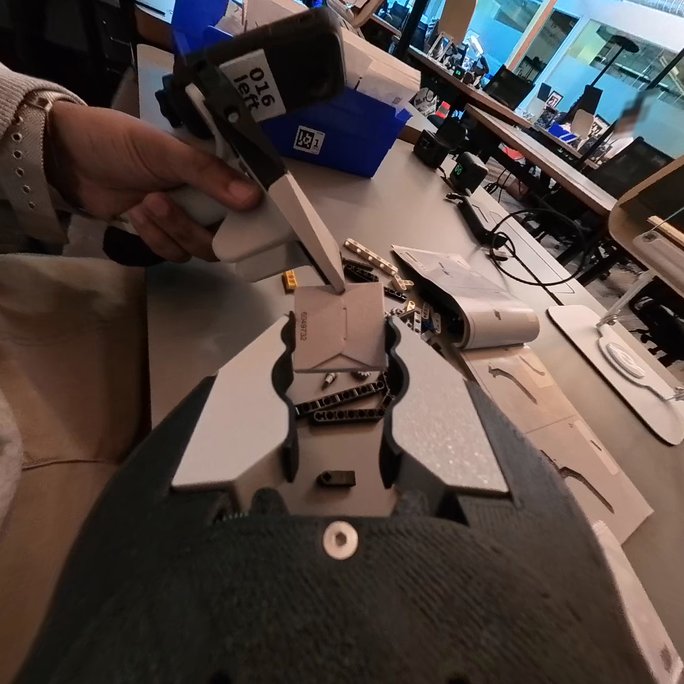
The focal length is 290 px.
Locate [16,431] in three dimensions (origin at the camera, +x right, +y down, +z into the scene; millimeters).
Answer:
(-167, 46, 148)

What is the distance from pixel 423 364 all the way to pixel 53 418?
0.706ft

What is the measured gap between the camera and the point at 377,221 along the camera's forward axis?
0.407m

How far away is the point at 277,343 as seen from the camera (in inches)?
4.25

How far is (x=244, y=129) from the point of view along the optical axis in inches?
5.61

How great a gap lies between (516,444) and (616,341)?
0.575 metres

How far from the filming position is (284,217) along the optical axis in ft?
0.509

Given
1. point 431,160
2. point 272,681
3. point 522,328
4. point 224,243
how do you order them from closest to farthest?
1. point 272,681
2. point 224,243
3. point 522,328
4. point 431,160

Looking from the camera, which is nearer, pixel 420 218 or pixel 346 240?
pixel 346 240

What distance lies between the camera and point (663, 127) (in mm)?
4142

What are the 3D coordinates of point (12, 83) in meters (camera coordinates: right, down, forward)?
(-0.167, -0.131, 0.145)

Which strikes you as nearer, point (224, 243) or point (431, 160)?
point (224, 243)

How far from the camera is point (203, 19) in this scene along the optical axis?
0.398m

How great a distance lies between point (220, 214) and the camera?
18.3cm

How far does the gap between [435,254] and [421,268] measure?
0.263 feet

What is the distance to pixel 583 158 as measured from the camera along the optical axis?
103.07 inches

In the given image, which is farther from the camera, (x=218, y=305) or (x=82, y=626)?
(x=218, y=305)

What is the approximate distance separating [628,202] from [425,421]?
0.489m

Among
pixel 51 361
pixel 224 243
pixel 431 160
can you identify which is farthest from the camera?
pixel 431 160

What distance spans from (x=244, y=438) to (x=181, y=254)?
16.7cm

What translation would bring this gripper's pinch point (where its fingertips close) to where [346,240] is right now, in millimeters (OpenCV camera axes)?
(5, -108, 194)

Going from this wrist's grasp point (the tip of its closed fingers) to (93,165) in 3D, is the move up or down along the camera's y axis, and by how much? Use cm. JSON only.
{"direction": "up", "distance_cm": 8.6}

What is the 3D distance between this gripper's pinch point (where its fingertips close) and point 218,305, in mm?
116

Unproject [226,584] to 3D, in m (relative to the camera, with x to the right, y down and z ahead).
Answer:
(-0.018, 0.038, 0.045)

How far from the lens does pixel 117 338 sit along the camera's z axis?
218 mm

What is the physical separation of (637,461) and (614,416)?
54 millimetres

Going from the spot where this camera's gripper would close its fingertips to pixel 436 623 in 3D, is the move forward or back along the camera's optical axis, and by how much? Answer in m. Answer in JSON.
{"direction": "back", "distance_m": 0.112}
